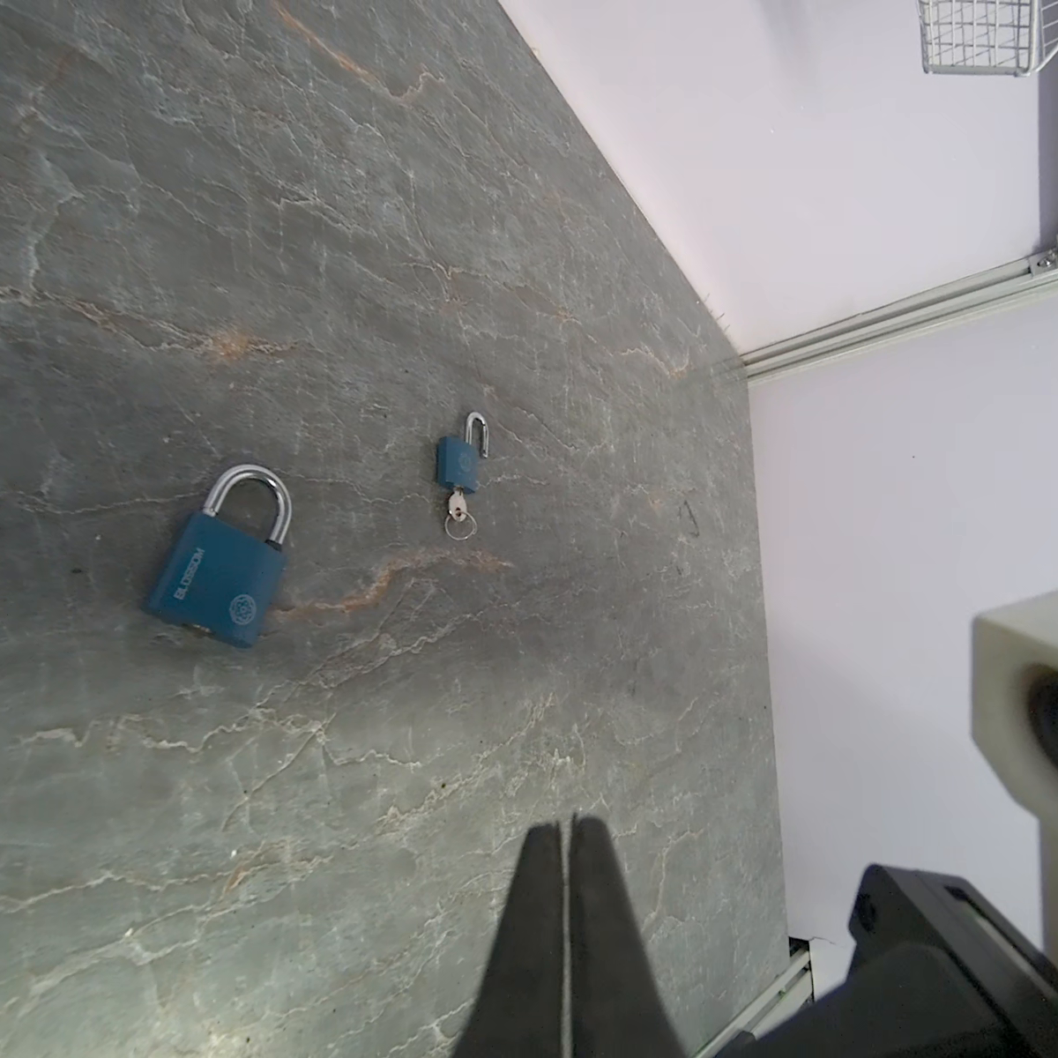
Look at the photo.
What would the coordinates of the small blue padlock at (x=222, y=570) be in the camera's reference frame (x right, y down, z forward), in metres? -0.117, 0.016, 0.211
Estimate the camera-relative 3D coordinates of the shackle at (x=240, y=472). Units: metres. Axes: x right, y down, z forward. -0.120, -0.018, 0.227
